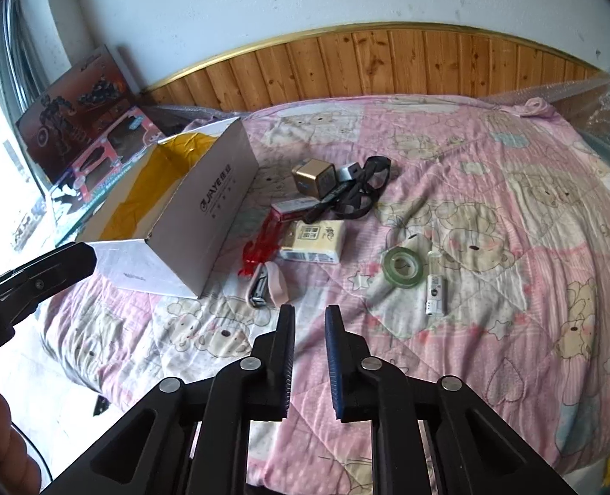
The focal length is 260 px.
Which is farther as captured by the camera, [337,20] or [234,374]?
[337,20]

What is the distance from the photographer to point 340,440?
7.54 inches

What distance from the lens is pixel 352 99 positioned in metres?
0.644

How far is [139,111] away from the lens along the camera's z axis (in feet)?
2.253

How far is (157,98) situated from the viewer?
0.754 metres

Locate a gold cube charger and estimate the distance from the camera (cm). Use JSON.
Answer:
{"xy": [313, 177], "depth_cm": 38.2}

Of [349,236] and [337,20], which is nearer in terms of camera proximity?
[349,236]

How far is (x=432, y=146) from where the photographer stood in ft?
1.472

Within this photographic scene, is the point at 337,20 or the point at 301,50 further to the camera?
the point at 301,50

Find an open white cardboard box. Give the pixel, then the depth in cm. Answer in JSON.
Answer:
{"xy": [220, 205], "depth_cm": 39.2}

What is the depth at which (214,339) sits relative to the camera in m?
0.292

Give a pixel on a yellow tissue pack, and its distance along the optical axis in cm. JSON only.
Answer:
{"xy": [314, 241], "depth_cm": 32.5}

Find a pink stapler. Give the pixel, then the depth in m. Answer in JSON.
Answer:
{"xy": [266, 288], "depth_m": 0.316}

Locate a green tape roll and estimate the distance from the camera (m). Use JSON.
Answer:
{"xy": [402, 267], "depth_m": 0.296}

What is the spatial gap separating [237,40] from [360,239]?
27.19 inches

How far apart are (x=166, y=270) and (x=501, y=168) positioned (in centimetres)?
55.9

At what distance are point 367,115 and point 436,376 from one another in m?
0.591

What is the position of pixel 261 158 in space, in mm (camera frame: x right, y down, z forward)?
(-95, -195, 551)

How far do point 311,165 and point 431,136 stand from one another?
0.925ft

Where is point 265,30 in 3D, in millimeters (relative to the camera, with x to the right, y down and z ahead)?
(-110, -601, 539)

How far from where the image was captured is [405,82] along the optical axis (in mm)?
575

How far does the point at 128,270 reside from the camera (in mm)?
324
